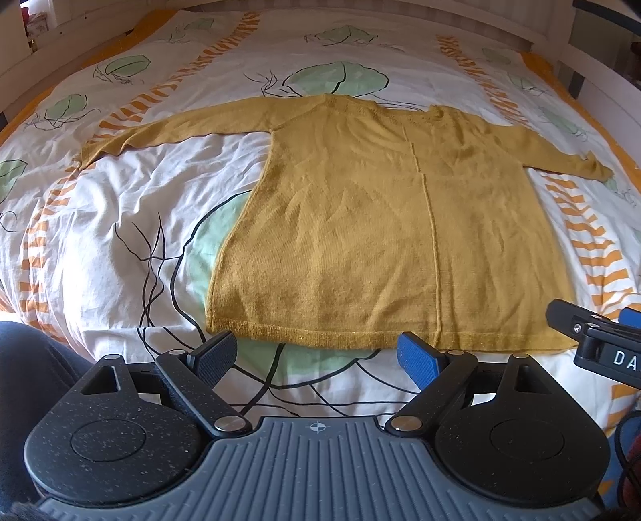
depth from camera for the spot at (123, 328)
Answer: Depth: 227 mm.
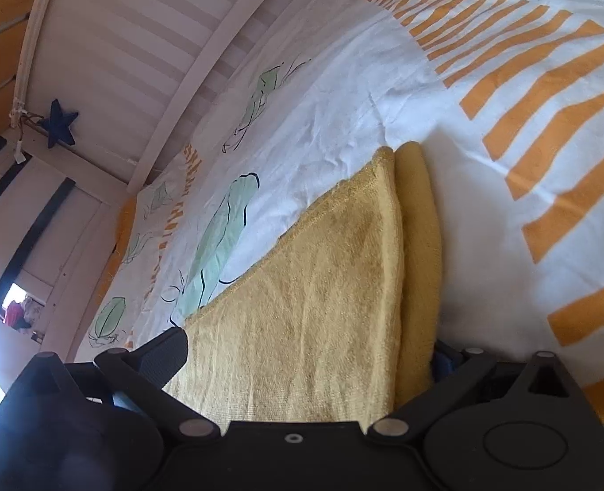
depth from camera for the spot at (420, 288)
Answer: Depth: 120 mm.
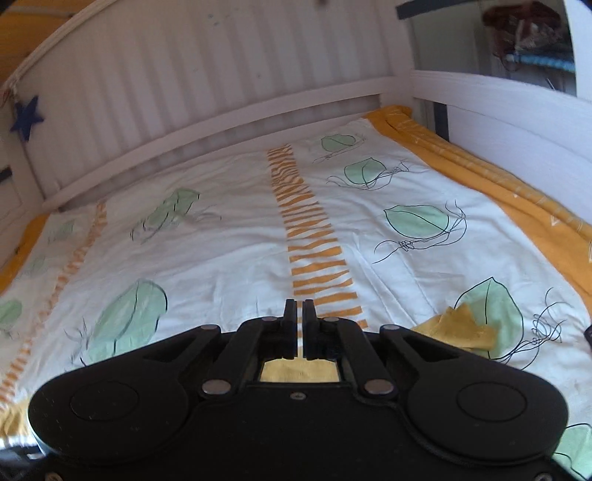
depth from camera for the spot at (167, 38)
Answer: Depth: 802 mm.
